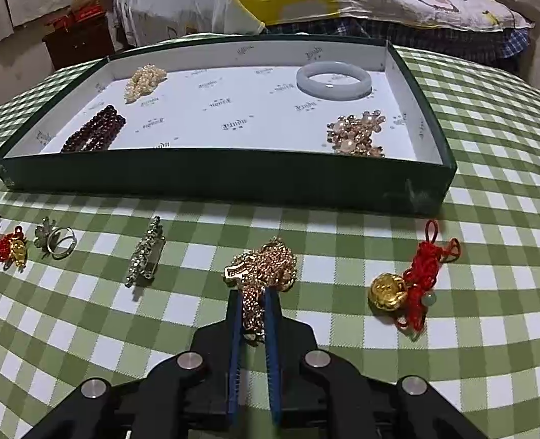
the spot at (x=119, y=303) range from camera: 13.3 cm
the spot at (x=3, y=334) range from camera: 11.7 cm
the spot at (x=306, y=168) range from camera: 14.5 cm
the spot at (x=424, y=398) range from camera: 5.7 cm
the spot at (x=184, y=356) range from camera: 7.3 cm
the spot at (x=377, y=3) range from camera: 54.8 cm
